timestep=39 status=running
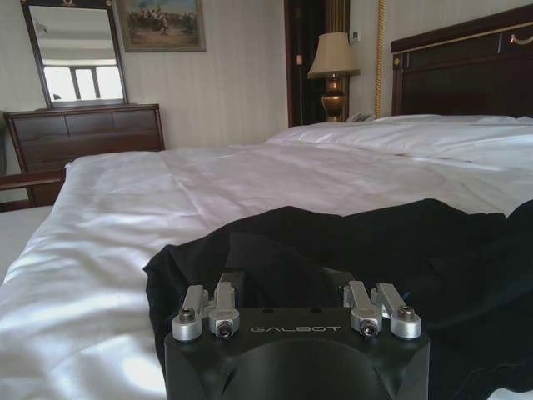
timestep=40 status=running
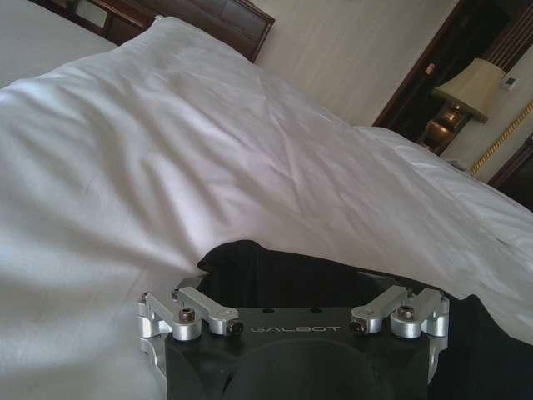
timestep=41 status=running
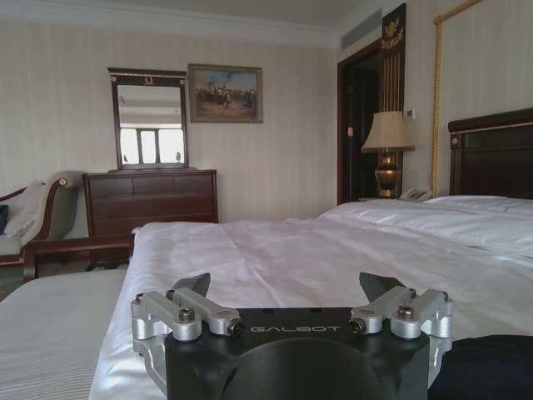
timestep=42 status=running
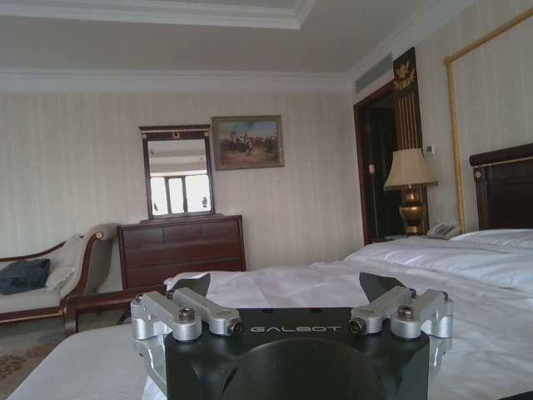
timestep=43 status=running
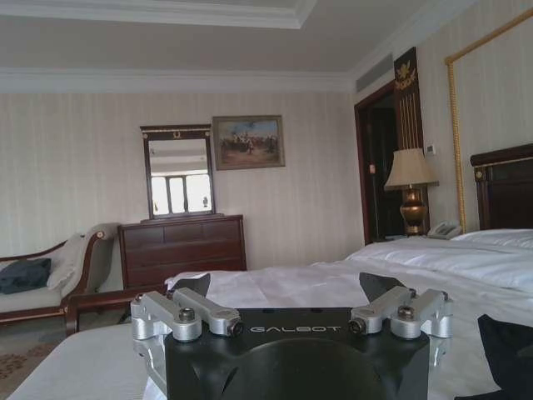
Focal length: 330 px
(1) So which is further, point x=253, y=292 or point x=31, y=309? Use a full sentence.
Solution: Comparing point x=31, y=309 and point x=253, y=292, the more distant object is point x=31, y=309.
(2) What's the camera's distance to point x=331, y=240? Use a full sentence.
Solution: The distance between the camera and point x=331, y=240 comes out to 398 centimetres.
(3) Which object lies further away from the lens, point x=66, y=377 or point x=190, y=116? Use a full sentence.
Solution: Of point x=66, y=377 and point x=190, y=116, the more remote from the camera is point x=190, y=116.
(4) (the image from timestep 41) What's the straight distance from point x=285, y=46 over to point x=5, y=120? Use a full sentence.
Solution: The segment joining point x=285, y=46 and point x=5, y=120 has a length of 291 centimetres.
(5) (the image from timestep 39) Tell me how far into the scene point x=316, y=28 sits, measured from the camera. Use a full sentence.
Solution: The camera sees point x=316, y=28 at a depth of 371 centimetres.
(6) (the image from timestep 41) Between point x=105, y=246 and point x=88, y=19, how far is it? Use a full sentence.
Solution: In the real scene, point x=88, y=19 and point x=105, y=246 are separated by 271 centimetres, point to point.
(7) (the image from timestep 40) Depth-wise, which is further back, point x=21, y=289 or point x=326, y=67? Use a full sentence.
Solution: Of the pair point x=21, y=289 and point x=326, y=67, the one farther out is point x=326, y=67.
